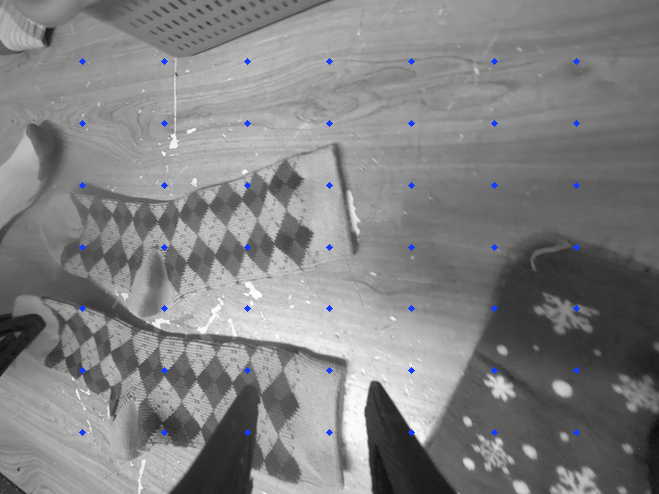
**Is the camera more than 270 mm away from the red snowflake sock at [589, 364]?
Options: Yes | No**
No

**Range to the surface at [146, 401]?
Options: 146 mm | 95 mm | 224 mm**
224 mm

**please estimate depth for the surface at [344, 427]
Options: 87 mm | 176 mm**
176 mm

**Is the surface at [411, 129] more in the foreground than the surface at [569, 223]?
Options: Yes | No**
No

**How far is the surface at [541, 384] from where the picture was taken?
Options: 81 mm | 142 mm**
142 mm

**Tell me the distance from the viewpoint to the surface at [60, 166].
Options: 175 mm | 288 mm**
288 mm

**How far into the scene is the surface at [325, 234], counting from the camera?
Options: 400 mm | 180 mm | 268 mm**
180 mm

